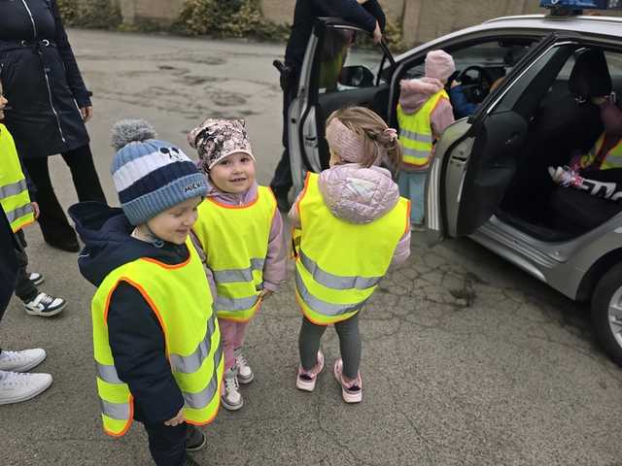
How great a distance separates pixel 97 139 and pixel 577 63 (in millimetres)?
5087

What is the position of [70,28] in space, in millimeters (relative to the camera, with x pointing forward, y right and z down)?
(15195, -7839, -6667)

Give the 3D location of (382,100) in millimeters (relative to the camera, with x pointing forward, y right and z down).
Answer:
(4012, 615, -1141)

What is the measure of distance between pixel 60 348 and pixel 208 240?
134 cm

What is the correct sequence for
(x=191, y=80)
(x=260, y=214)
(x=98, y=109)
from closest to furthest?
(x=260, y=214), (x=98, y=109), (x=191, y=80)

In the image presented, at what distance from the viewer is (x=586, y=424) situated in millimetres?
2246

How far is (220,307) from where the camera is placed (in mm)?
1935

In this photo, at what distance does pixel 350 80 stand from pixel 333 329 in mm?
2126

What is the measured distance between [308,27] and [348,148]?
2.19 metres

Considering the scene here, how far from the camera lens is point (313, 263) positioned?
1948 mm

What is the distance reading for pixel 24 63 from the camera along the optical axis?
2.70 m

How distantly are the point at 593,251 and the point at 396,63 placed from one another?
220 cm

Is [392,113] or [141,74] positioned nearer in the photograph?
[392,113]

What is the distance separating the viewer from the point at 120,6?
15664mm

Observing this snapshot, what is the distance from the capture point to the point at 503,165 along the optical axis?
2.97 metres

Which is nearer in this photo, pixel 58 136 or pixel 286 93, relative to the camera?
pixel 58 136

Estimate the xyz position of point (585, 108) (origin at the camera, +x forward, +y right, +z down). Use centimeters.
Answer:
(331, 195, -89)

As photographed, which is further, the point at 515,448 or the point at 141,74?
the point at 141,74

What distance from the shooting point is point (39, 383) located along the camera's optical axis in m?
2.21

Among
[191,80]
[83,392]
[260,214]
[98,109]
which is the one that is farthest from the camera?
[191,80]

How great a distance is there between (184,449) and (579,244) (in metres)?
2.36

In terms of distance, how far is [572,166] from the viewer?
10.5 feet

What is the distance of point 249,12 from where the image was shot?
1495cm
